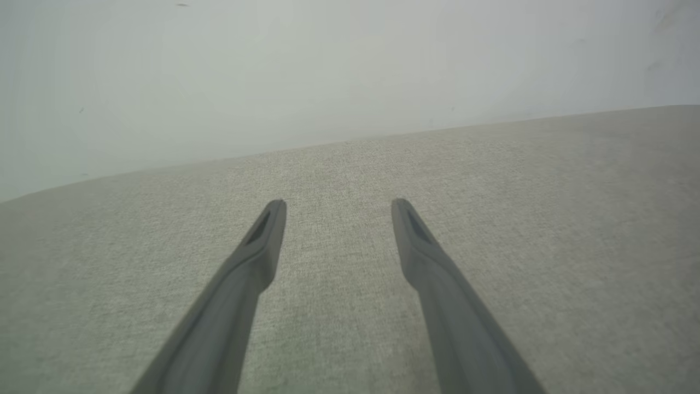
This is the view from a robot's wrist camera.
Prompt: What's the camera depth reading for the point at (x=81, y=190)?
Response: 27.8 cm

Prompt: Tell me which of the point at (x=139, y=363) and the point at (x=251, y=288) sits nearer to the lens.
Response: the point at (x=251, y=288)

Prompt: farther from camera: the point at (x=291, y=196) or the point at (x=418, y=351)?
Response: the point at (x=291, y=196)

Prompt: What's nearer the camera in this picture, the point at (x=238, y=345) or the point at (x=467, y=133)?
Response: the point at (x=238, y=345)

